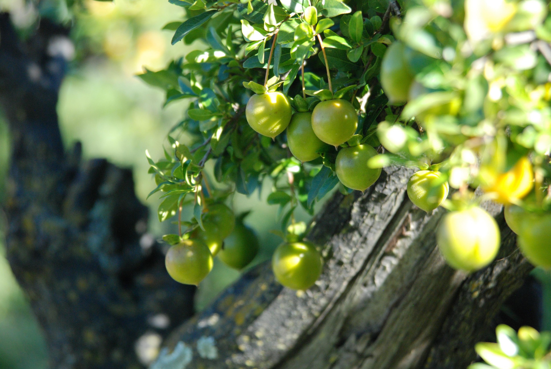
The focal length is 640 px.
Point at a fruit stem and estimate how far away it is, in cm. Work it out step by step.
Pixel: (325, 62)
Opposite edges: (319, 33), (332, 92)
Span in the image = √((332 − 319)² + (92 − 33)²) = 60 px
Real span ≈ 2.6 cm
Depth = focal length × real span / span in the image = 640 × 2.6 / 60 = 27.7 cm
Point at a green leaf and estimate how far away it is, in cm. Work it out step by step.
Pixel: (192, 25)
Opposite edges: (172, 39), (215, 10)
Span in the image = √((215 − 172)² + (39 − 10)²) = 52 px
Real span ≈ 2.6 cm
Depth = focal length × real span / span in the image = 640 × 2.6 / 52 = 32.0 cm
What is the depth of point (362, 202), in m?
0.363
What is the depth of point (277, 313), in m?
0.413
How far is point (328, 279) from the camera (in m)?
0.395
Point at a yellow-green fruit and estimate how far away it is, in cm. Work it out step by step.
Pixel: (468, 238)
Opposite edges: (452, 211), (485, 266)
Span in the image = √((485 − 452)² + (266 − 211)²) = 64 px
Real span ≈ 2.1 cm
Depth = focal length × real span / span in the image = 640 × 2.1 / 64 = 21.0 cm
